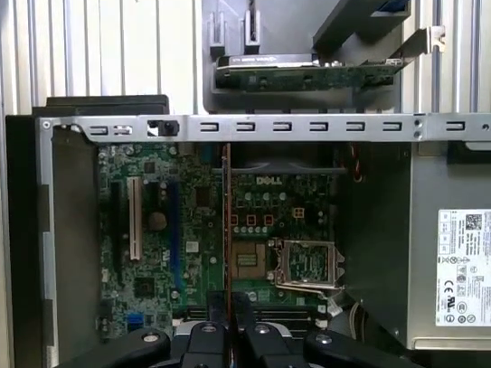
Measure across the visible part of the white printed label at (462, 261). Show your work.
Real span ≈ 7.8 cm
Edges: (462, 209), (462, 325)
Span in pixels = 325 - 209 = 116 px
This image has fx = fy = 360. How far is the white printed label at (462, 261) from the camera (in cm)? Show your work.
Depth = focal length · real span / span in pixels = 360 · 7.8 / 116 = 24.2 cm
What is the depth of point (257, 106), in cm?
38.2
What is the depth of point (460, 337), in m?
0.235
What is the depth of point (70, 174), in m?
0.321
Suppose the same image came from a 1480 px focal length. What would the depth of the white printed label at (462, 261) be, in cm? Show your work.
Depth = focal length · real span / span in pixels = 1480 · 7.8 / 116 = 99.5 cm
